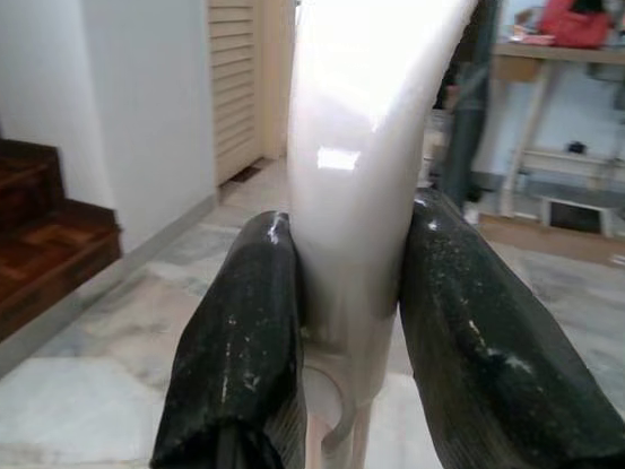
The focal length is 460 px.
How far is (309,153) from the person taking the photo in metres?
0.068

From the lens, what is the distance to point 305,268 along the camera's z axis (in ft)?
0.253

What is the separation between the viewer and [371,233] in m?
0.071

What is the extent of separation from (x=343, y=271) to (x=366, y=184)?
0.016 m

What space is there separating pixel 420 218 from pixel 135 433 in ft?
3.406

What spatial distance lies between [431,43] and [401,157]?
1.6 centimetres

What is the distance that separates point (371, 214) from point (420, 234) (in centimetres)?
1.1

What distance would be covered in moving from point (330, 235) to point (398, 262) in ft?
0.048

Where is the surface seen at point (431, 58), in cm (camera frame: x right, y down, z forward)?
(1.6, -2.5, 6.4)

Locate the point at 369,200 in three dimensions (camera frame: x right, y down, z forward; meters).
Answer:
(0.008, -0.005, 0.068)

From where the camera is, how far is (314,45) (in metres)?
0.064

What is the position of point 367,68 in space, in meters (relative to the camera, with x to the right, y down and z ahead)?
(0.008, -0.023, 0.064)

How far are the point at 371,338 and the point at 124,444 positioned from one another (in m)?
1.013

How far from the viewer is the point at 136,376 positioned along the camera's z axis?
3.512 feet

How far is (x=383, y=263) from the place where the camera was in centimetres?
7.6

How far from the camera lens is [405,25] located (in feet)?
0.202

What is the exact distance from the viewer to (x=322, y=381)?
0.089 m

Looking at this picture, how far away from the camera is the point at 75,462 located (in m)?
0.886
